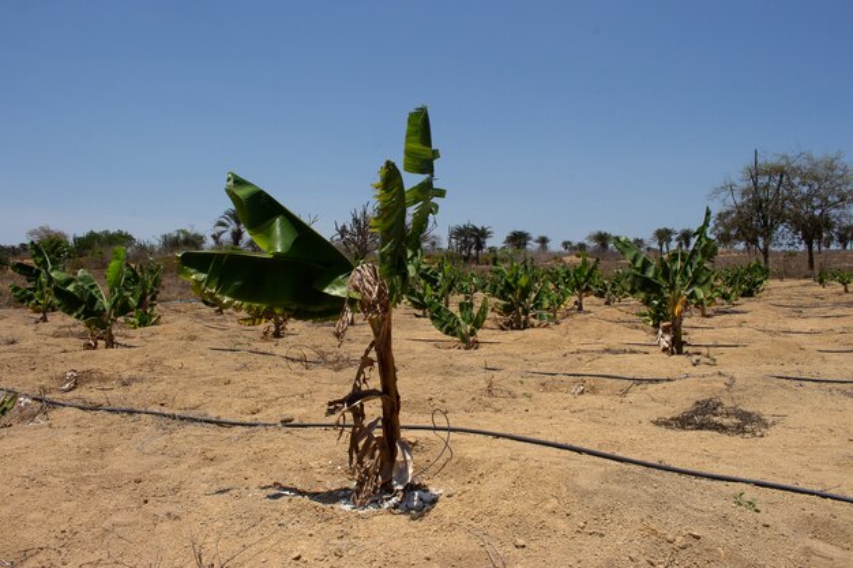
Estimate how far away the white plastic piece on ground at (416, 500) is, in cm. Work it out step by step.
Opposite edges: (400, 501), (438, 500)
True size ~ 26.0 cm
Size in the image = sqrt((438 - 400)**2 + (501 - 500)**2) = 38 px
Focal length ~ 660 px
Distance from the camera = focal length * true size / size in the image = 660 * 26.0 / 38 = 451.6 cm
